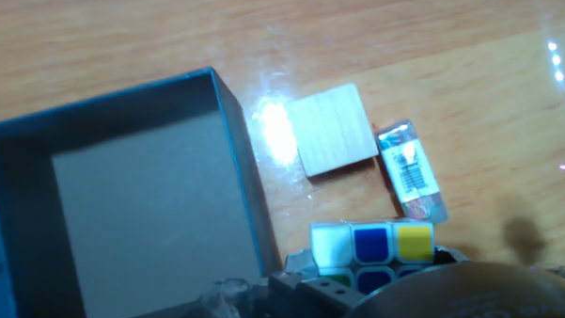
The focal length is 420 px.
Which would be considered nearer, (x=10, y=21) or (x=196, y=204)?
(x=196, y=204)

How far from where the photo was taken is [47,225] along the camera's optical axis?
0.300 metres

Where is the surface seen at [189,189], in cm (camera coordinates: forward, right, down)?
(32.0, -6.9, 2.3)

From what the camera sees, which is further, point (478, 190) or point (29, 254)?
point (478, 190)

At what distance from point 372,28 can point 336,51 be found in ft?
0.108

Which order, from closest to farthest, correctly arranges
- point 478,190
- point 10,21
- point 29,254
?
point 29,254 → point 478,190 → point 10,21

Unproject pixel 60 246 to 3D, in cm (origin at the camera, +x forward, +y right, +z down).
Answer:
(30.9, -15.8, 6.2)

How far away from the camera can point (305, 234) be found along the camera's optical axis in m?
0.314

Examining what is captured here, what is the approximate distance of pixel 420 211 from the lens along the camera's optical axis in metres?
0.263

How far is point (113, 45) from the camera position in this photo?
0.333m

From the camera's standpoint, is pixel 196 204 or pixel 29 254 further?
pixel 196 204

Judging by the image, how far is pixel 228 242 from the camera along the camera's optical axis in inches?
12.40

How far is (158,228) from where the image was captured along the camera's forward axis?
12.53 inches

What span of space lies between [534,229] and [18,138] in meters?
0.360

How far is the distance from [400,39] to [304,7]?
7.8cm

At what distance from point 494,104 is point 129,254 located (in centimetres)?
29.3

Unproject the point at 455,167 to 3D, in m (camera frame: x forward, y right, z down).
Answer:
(0.312, 0.128, 0.007)

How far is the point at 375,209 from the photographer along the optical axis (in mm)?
313

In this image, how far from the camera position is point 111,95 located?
0.829 feet

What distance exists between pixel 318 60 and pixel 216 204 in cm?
13.3

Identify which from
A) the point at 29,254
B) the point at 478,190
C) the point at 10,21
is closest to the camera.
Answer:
the point at 29,254

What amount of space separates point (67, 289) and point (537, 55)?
0.382m

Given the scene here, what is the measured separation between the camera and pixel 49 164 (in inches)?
12.65
